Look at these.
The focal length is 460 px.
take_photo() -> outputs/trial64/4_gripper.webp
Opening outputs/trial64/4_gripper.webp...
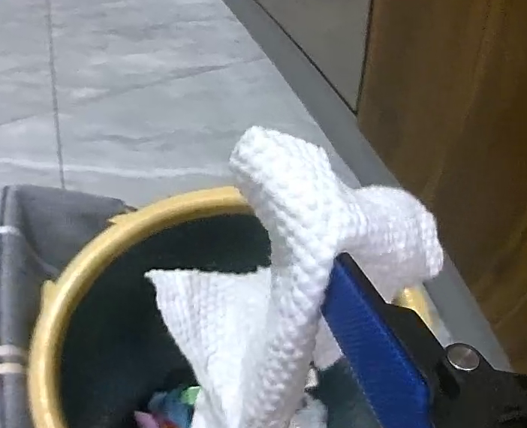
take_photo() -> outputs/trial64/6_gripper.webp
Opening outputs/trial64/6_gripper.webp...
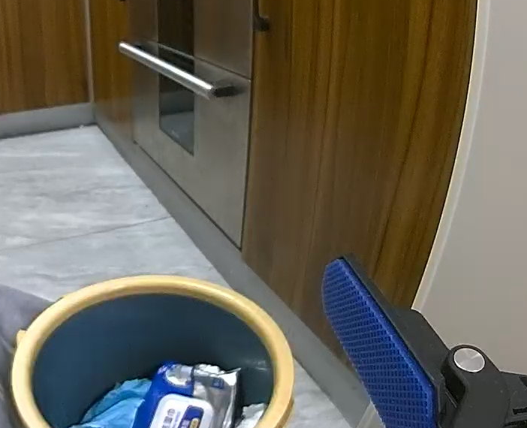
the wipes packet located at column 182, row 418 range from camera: 480 mm
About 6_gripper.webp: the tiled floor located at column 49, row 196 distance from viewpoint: 1173 mm
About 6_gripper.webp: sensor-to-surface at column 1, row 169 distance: 1281 mm
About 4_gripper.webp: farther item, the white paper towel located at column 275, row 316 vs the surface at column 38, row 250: the surface at column 38, row 250
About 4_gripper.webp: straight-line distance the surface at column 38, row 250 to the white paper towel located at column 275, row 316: 354 mm
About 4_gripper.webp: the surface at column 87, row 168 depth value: 726 mm
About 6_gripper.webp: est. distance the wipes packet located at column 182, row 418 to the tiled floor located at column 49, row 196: 898 mm
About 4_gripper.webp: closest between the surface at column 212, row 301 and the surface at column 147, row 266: the surface at column 212, row 301
